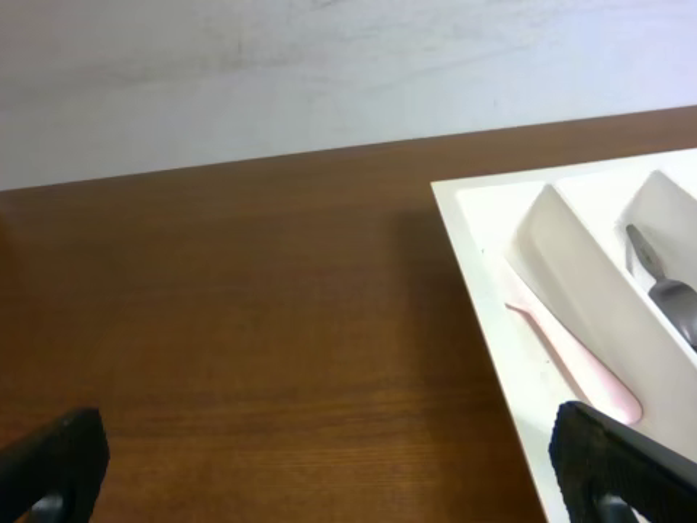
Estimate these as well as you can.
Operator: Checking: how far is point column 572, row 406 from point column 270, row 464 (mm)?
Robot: 213 mm
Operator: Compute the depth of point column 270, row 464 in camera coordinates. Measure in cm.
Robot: 26.4 cm
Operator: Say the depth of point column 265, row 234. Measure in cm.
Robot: 46.4 cm
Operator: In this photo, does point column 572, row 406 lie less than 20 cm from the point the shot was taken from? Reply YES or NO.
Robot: YES
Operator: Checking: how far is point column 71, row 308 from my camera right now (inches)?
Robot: 15.9 in
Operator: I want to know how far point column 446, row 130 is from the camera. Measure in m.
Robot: 0.600 m
